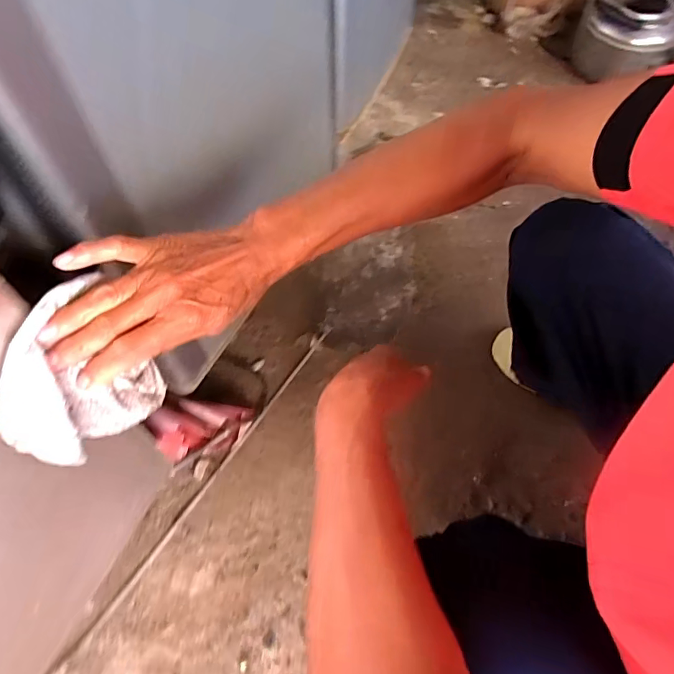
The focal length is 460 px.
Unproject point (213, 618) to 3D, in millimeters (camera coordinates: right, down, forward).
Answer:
(-150, 341, 570)

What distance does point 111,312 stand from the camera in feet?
1.018

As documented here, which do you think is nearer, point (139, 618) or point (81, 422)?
point (81, 422)

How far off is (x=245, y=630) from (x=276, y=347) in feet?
1.256

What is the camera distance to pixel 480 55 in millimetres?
1257

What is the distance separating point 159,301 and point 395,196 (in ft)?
0.603

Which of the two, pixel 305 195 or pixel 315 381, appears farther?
pixel 315 381

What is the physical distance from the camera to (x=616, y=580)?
0.231 meters

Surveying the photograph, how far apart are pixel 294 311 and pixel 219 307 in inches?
17.72

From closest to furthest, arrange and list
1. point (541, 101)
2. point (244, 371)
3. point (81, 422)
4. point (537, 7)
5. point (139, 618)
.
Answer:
point (541, 101) < point (81, 422) < point (139, 618) < point (244, 371) < point (537, 7)

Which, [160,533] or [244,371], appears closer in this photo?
[160,533]

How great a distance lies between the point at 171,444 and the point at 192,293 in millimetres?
373

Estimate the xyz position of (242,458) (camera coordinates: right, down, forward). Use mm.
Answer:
(-134, 171, 656)

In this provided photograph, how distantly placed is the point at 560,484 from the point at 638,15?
3.725ft

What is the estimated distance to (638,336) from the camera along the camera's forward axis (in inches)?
14.97

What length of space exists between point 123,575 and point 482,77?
4.407 ft

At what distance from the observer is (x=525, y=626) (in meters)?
0.317

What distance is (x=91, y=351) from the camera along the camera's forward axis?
309 mm

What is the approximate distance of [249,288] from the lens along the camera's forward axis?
1.112 ft

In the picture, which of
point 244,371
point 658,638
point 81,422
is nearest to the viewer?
point 658,638

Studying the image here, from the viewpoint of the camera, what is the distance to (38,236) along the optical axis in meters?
0.404

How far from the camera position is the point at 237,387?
70.9 cm

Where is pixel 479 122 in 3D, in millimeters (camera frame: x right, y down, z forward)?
(98, -148, 308)
